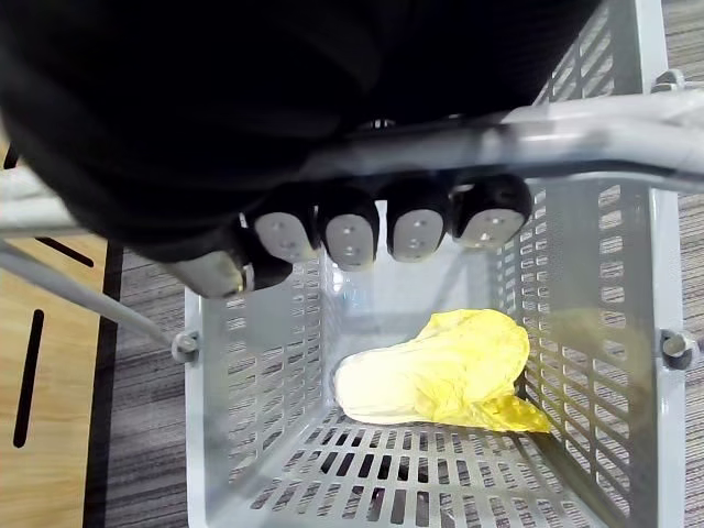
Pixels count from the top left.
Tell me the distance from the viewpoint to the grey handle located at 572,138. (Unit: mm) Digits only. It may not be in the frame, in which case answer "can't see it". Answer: 66
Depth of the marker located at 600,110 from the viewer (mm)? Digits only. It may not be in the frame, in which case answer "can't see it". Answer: can't see it
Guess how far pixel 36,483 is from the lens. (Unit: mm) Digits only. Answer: 517
